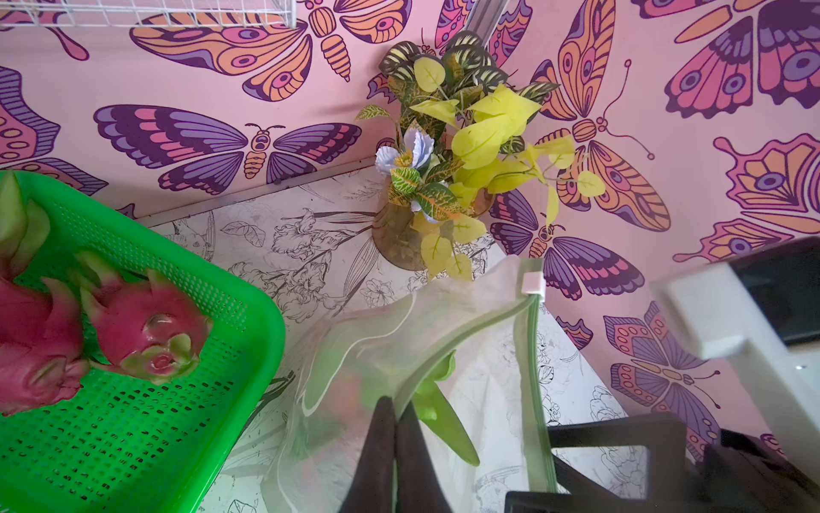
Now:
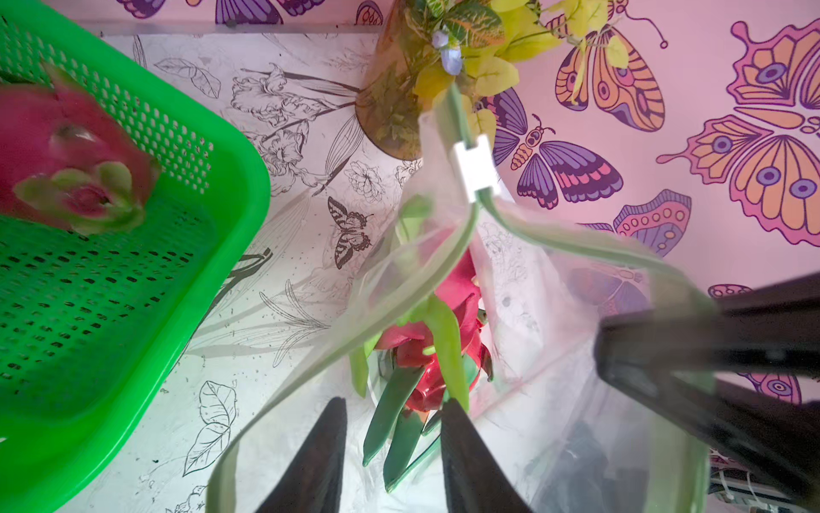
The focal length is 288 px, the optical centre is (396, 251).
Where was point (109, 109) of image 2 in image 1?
[183, 285]
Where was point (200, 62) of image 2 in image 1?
[251, 220]
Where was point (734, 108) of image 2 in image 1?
[741, 212]
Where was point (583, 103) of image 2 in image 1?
[586, 204]
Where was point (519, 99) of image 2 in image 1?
[526, 200]
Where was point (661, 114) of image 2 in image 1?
[666, 216]
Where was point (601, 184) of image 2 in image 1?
[622, 278]
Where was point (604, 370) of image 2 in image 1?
moved
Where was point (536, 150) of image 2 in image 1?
[550, 244]
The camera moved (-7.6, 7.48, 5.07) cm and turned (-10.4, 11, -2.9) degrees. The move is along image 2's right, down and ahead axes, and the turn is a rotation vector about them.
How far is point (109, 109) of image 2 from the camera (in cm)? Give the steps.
In image 1: (183, 285)
Lens distortion: small, but non-square pixels can throw off triangulation
Depth ~ 23.1 cm
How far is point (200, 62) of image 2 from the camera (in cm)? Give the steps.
In image 1: (251, 220)
Lens distortion: small, but non-square pixels can throw off triangulation
Depth ~ 35.0 cm
